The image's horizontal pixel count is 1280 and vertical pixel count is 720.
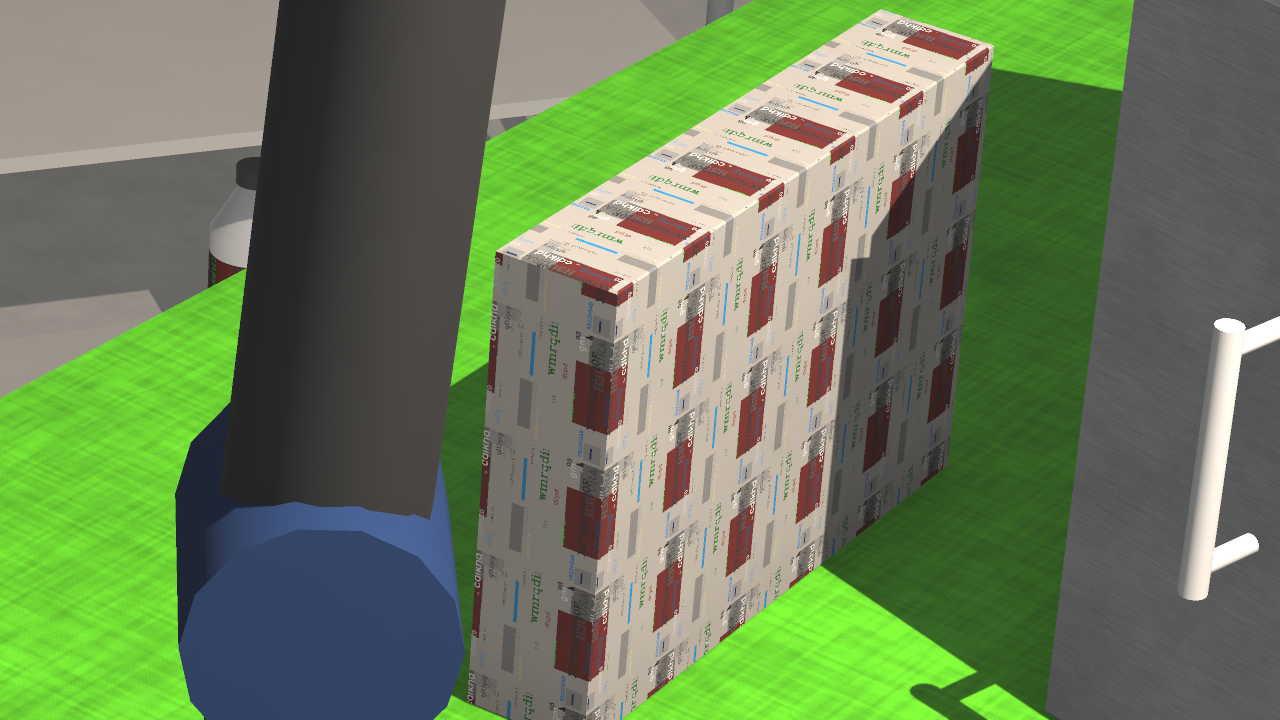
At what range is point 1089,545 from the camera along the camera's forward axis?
6.329 ft

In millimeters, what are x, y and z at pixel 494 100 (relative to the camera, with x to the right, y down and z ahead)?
(-103, -184, 3643)

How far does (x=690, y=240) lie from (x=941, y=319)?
0.236 metres

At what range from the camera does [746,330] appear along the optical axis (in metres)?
1.939

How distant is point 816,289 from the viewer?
6.498 feet

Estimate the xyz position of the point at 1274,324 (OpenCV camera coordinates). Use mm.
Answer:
(224, -13, 1818)

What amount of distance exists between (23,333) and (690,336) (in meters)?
2.126

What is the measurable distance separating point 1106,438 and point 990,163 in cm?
51.1

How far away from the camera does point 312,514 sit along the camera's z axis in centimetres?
165.9

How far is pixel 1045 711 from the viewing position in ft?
6.491

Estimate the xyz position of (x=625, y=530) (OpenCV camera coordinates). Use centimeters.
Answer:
(-0.5, 6.3, 190.4)

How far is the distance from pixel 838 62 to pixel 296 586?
1.488 feet

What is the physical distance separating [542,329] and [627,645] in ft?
0.463

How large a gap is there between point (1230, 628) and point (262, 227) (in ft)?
1.444

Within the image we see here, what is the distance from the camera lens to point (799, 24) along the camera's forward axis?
252.6cm

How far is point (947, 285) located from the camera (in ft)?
6.841

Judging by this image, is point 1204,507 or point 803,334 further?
point 803,334

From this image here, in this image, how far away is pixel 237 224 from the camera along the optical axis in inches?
151.15

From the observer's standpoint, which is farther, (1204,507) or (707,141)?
(707,141)

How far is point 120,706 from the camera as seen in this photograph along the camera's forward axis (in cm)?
193.6
